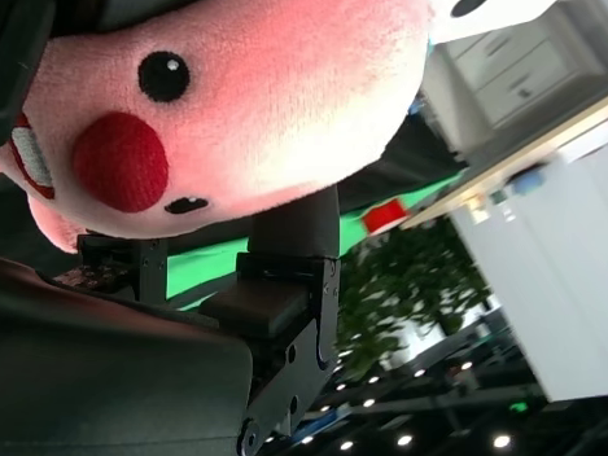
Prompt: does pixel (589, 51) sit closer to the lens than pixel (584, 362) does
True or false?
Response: True.

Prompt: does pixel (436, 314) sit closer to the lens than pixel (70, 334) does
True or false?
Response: False.

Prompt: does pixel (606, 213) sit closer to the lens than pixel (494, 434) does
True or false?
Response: True.

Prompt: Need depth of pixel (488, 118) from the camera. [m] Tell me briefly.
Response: 2.05 m, roughly.

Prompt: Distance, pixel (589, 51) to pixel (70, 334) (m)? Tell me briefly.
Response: Close to 2.12 m.

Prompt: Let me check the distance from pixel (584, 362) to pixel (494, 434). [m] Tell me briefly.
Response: Somewhere around 0.96 m.

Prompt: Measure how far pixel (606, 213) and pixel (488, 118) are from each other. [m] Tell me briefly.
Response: About 0.67 m apart.

